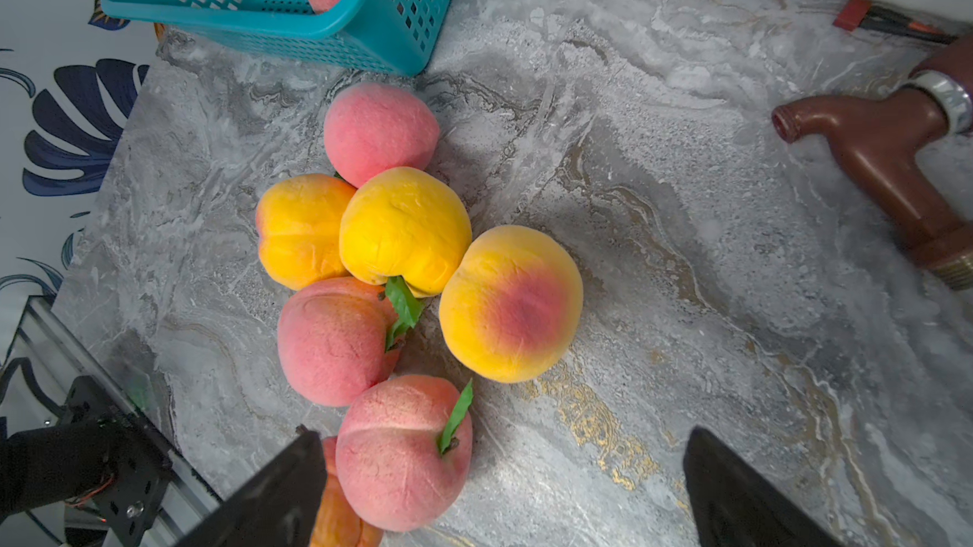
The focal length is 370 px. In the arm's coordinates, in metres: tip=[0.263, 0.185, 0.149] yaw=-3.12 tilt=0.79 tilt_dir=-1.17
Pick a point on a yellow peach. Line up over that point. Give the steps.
Yellow peach: at (511, 303)
Spot straight below the gripper: (592, 391)
Error right in the picture ≈ -0.025 m
Error up in the picture ≈ 0.043 m
Picture right, in the arm's axes = (cos(yaw), sin(yaw)) = (cos(-3.12), sin(-3.12)) = (-1.000, -0.022)
Picture up, in the arm's axes = (-sin(yaw), cos(yaw)) = (0.022, -1.000)
Move = error right · picture right + error up · picture up = -0.025 · (-1.000, -0.022) + 0.043 · (0.022, -1.000) = (0.026, -0.042) m
New position = tip + move = (0.263, 0.185) + (0.026, -0.042) = (0.289, 0.143) m
Length of the move = √(0.026² + (-0.042)²) = 0.049 m
Lined up before the move (within 0.02 m)? 0.049 ≥ 0.02, so no
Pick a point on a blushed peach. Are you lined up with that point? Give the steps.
Blushed peach: at (403, 484)
Spot straight below the gripper: (592, 391)
Error right in the picture ≈ -0.082 m
Error up in the picture ≈ -0.037 m
Picture right, in the arm's axes = (cos(yaw), sin(yaw)) = (cos(-3.12), sin(-3.12)) = (-1.000, -0.022)
Picture up, in the arm's axes = (-sin(yaw), cos(yaw)) = (0.022, -1.000)
Move = error right · picture right + error up · picture up = -0.082 · (-1.000, -0.022) + (-0.037) · (0.022, -1.000) = (0.081, 0.039) m
New position = tip + move = (0.263, 0.185) + (0.081, 0.039) = (0.344, 0.224) m
Length of the move = √(0.081² + 0.039²) = 0.090 m
Lined up (within 0.02 m)? 0.090 ≥ 0.02, so no
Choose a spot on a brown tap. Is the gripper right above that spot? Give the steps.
Brown tap: at (870, 137)
Spot straight below the gripper: (592, 391)
Error right in the picture ≈ 0.141 m
Error up in the picture ≈ 0.115 m
Picture right, in the arm's axes = (cos(yaw), sin(yaw)) = (cos(-3.12), sin(-3.12)) = (-1.000, -0.022)
Picture up, in the arm's axes = (-sin(yaw), cos(yaw)) = (0.022, -1.000)
Move = error right · picture right + error up · picture up = 0.141 · (-1.000, -0.022) + 0.115 · (0.022, -1.000) = (-0.138, -0.118) m
New position = tip + move = (0.263, 0.185) + (-0.138, -0.118) = (0.125, 0.067) m
Length of the move = √((-0.138)² + (-0.118)²) = 0.182 m
Lined up (within 0.02 m)? 0.182 ≥ 0.02, so no
